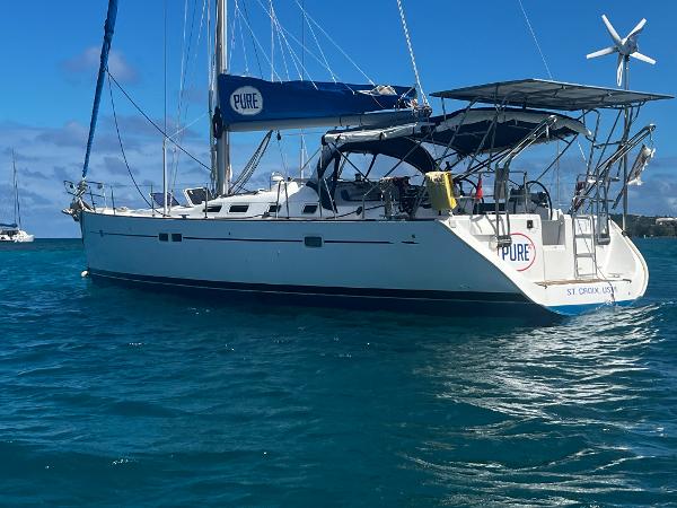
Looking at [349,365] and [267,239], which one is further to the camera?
[267,239]

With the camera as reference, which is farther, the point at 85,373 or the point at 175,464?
the point at 85,373

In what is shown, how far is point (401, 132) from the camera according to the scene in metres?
12.0

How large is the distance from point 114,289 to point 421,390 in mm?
11078

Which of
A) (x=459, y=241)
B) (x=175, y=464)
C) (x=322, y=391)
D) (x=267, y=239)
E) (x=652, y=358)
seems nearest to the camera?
(x=175, y=464)

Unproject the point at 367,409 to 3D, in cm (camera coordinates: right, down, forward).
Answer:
(26, 138, 630)

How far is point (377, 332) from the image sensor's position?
1018 cm

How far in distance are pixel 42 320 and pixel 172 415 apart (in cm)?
717

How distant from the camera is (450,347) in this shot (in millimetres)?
9148

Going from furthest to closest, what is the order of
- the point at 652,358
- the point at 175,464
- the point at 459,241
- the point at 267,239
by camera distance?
the point at 267,239, the point at 459,241, the point at 652,358, the point at 175,464

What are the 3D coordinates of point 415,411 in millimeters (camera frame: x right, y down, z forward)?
(679, 1383, 6203)

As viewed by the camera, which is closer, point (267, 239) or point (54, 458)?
point (54, 458)

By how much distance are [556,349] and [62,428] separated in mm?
5845

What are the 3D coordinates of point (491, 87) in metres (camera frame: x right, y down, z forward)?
(2.27, -2.47, 10.49)

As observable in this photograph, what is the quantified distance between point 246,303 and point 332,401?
6.95 metres

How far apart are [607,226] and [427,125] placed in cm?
390

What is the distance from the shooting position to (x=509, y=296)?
10602 mm

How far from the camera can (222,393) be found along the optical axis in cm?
688

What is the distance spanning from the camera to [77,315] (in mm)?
12703

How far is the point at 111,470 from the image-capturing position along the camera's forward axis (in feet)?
15.9

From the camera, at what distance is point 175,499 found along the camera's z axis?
4371 millimetres

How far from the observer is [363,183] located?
42.5 feet

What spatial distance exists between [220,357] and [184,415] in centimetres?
255
